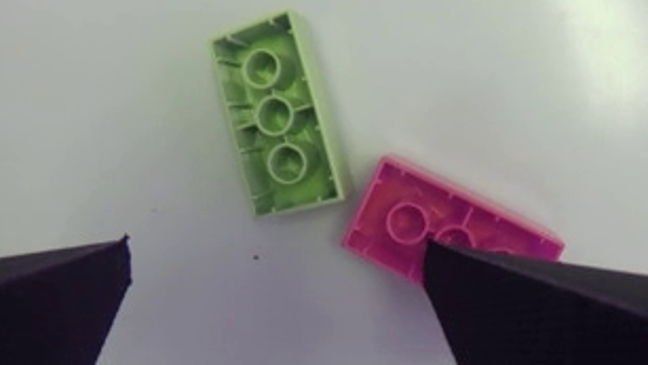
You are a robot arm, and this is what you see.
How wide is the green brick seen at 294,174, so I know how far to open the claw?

3.2 cm

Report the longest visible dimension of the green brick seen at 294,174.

6.3 cm

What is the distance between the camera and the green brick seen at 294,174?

15.8 cm

